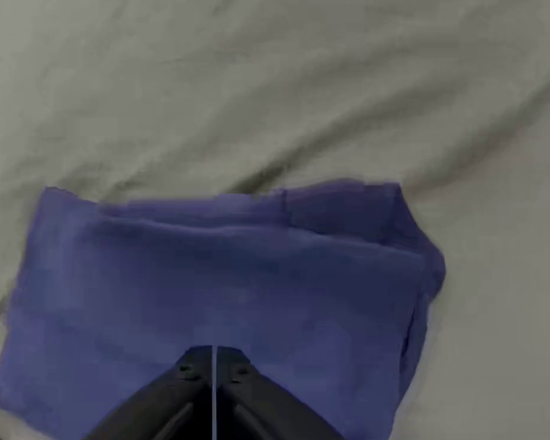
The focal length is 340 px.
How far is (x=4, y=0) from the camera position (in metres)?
0.484

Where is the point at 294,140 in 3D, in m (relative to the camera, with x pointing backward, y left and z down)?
(-0.216, -0.014, -0.052)

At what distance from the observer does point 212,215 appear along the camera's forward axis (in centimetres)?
20.1

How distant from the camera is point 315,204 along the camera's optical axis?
0.190 m

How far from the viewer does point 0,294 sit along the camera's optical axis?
23.1 centimetres

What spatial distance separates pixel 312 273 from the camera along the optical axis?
178 millimetres

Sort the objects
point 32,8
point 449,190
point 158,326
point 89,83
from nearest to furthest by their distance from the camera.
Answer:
point 158,326 → point 449,190 → point 89,83 → point 32,8

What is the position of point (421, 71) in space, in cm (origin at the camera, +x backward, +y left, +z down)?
(-21.2, -10.7, -10.2)

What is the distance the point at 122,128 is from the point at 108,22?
0.576ft

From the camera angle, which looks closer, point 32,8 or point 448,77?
point 448,77

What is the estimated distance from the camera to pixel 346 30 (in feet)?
0.775

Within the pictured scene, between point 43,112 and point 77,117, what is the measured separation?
0.212ft

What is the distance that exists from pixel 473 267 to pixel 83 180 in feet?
0.941

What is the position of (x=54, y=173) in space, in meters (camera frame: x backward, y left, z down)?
(-0.258, 0.198, -0.042)

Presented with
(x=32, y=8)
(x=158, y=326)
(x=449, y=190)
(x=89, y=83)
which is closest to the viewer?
(x=158, y=326)

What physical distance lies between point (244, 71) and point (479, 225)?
195 millimetres

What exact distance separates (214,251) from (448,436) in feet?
0.569

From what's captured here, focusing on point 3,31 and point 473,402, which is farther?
point 3,31

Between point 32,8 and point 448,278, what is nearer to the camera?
point 448,278

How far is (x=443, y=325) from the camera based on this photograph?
17.0 cm

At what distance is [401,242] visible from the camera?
0.182 m

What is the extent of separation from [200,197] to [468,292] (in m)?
0.173

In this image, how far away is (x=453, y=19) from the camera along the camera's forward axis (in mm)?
220
